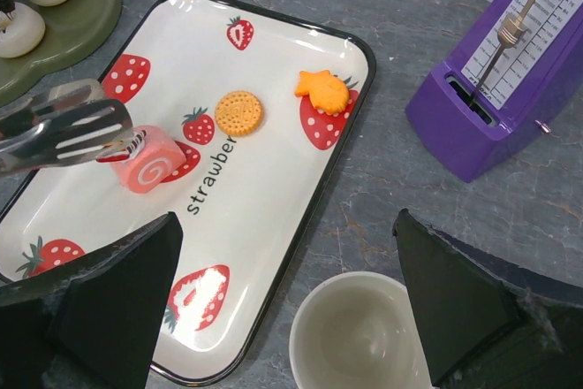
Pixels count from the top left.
Which vertical direction in the frame gets the strawberry tray at (211, 46) over to the round cookie at (239, 112)?
down
If the goal is to move the gripper away from the round cookie at (239, 112), is the correct sideways direction left or right?
right
Along the horizontal axis, is the end effector right of the strawberry tray at (211, 46)? Yes or no?
yes
